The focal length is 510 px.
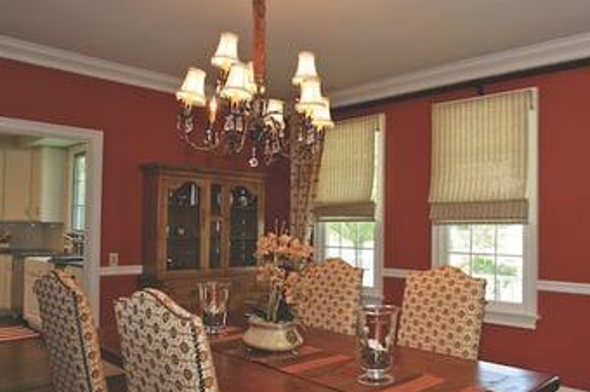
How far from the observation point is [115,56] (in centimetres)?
439

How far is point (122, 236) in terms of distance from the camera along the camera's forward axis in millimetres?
4712

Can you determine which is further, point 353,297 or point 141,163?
point 141,163

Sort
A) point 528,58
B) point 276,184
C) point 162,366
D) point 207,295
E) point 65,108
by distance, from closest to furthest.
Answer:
point 162,366 → point 207,295 → point 528,58 → point 65,108 → point 276,184

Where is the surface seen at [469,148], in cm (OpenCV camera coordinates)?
(142, -39, 401)

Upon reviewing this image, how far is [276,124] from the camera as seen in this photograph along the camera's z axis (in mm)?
2532

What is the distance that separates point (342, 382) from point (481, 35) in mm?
2642

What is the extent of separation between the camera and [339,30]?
11.5ft

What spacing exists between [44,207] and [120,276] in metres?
3.62

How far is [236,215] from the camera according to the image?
5124mm

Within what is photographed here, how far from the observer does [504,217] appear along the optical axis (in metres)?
3.71

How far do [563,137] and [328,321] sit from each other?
6.99 ft

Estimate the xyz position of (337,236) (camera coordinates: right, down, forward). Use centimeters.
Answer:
(46, 42, 525)

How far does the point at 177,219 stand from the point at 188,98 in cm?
237

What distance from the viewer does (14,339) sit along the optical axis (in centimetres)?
612

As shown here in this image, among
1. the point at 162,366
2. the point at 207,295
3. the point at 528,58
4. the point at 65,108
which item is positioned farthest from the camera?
the point at 65,108

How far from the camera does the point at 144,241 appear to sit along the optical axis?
480cm

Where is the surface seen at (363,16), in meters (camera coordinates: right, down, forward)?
(0.45, -1.14, 3.25)

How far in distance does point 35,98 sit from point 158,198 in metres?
1.17

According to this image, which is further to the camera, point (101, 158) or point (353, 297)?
point (101, 158)

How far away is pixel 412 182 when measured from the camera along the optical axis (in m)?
4.48

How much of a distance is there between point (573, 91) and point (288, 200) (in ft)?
10.7
